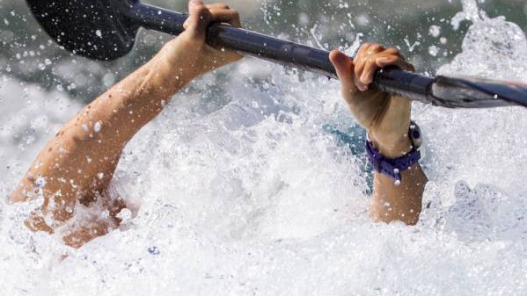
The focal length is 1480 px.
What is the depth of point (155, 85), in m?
3.61
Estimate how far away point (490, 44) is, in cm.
431.5
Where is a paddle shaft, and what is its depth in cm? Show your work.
Location: (278, 51)
Edges: (124, 10), (429, 91)
Span in pixels = √((429 - 124)² + (91 - 10)²) = 316 px
Physical span ≈ 71.8 cm
Depth = focal length × physical span / span in pixels = 1480 × 71.8 / 316 = 336.3 cm
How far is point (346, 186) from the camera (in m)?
3.92
